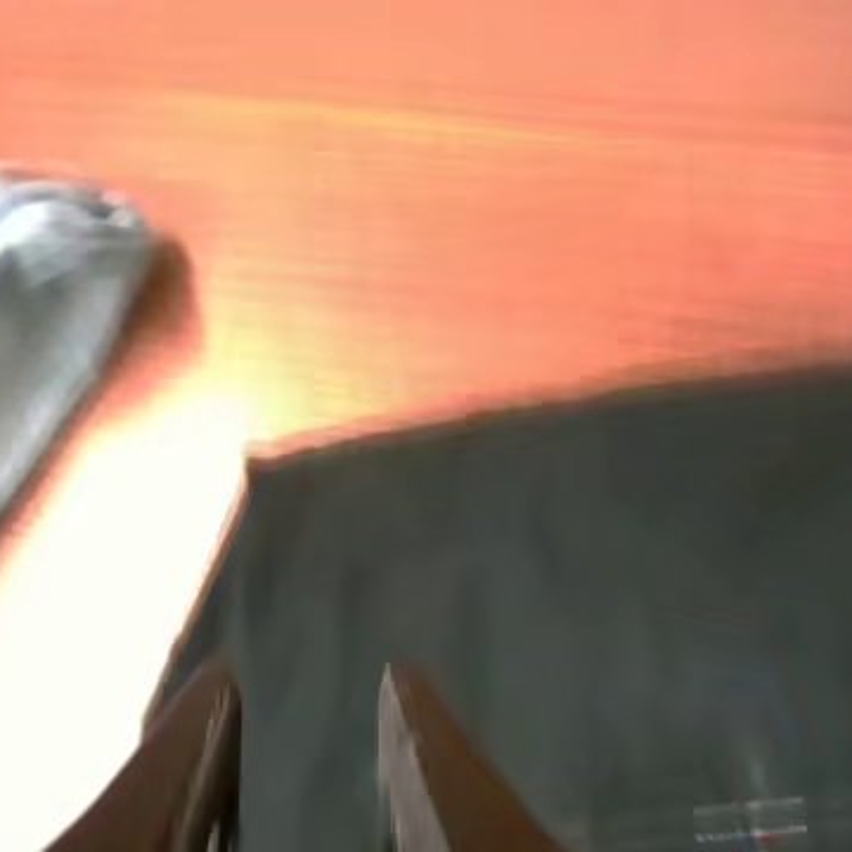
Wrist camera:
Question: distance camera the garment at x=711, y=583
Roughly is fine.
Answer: ~246 mm.

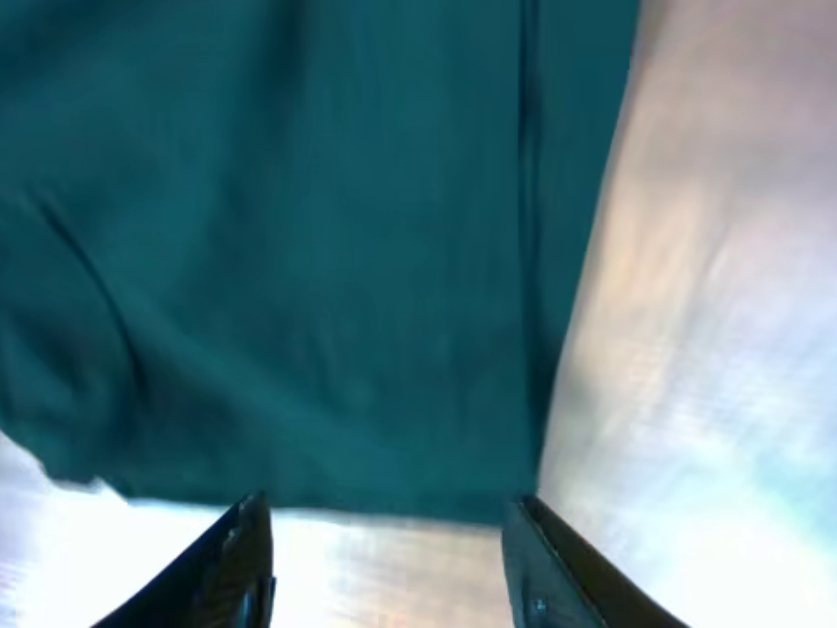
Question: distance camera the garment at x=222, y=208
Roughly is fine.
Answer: ~234 mm.

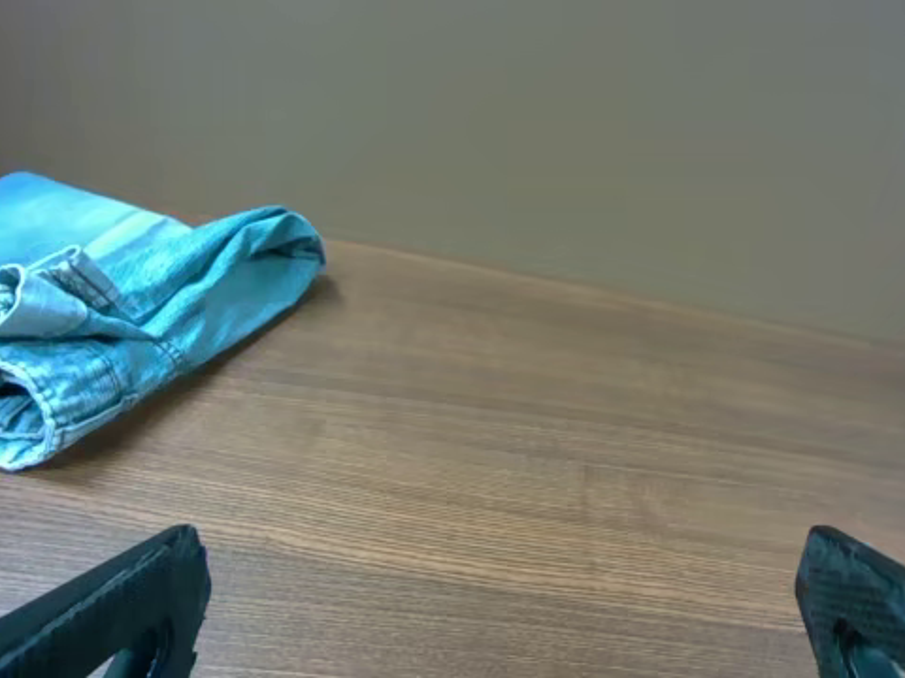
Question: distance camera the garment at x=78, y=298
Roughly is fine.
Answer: ~310 mm.

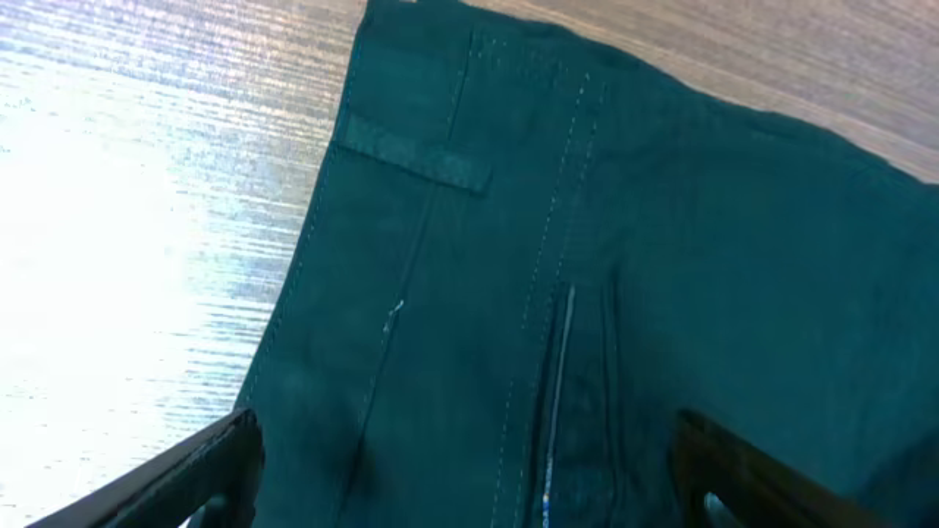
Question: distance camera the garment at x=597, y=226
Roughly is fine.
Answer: ~194 mm.

